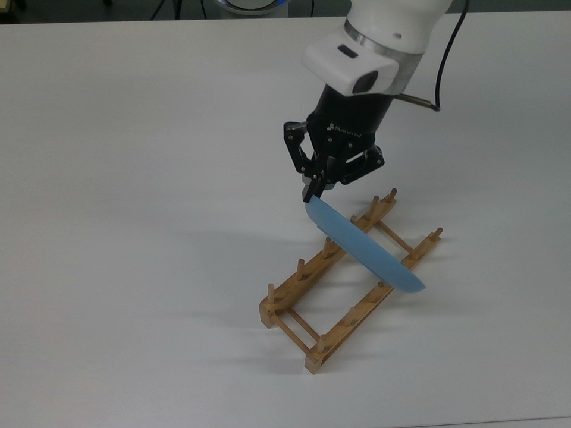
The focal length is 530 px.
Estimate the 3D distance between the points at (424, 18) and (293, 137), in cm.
18.9
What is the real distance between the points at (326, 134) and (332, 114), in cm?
3.7
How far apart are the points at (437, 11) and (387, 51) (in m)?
0.057
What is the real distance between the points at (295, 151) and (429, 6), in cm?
21.4
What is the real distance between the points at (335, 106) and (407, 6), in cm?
12.5
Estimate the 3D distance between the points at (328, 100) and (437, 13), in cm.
13.7
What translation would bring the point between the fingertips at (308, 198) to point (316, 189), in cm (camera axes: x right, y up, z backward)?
0.9, 1.1, 1.9
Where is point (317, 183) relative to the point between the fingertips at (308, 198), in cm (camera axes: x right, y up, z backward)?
1.0, 1.8, 1.2
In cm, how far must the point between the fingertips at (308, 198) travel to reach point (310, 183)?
3.1
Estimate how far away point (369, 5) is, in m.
0.501
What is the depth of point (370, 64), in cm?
49.6
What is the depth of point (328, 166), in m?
0.653
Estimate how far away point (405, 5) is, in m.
0.482
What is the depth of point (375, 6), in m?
0.497
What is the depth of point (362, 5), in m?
0.508
